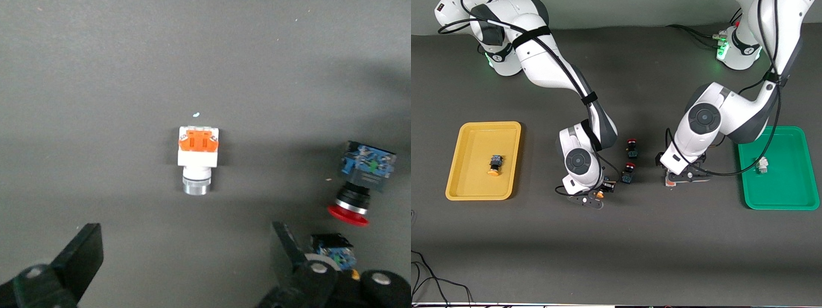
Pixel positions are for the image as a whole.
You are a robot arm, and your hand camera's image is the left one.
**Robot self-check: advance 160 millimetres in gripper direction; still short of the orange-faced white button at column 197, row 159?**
No

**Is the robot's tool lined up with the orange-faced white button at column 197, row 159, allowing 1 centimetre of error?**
No

